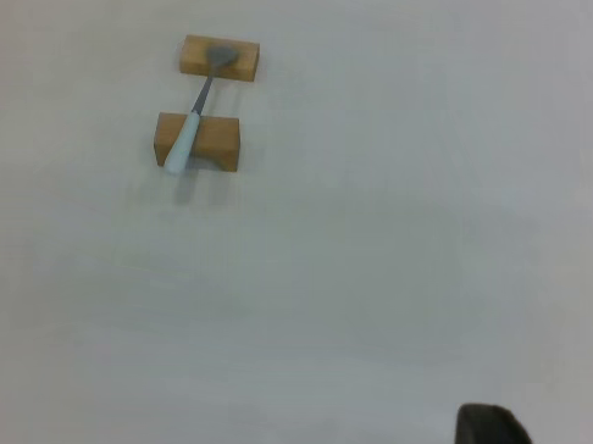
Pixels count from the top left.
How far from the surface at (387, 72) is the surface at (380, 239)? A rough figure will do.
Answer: 154 millimetres.
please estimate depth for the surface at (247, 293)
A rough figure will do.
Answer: 499 millimetres.
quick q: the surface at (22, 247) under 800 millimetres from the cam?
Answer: Yep.
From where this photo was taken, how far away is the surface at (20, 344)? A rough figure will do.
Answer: 468 millimetres.
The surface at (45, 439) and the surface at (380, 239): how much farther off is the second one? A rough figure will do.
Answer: 88 millimetres.
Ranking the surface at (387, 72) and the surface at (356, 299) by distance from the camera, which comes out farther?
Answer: The surface at (387, 72).
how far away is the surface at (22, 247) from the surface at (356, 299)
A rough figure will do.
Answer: 232 millimetres.
